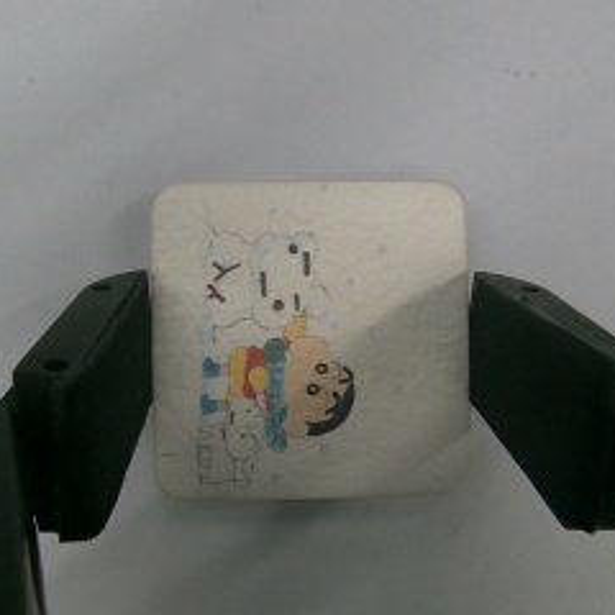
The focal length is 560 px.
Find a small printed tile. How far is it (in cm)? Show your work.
Position in the image: (308, 272)
Edge pixels: (310, 183), (310, 498)
Apparent span = 498 - 183 = 315 px
Physical span ≈ 5.2 cm
Distance from the camera = focal length * physical span / apparent span = 560 * 5.2 / 315 = 9.2 cm
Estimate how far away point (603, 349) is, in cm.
6.8
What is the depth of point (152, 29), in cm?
11.5
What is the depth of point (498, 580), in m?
0.11
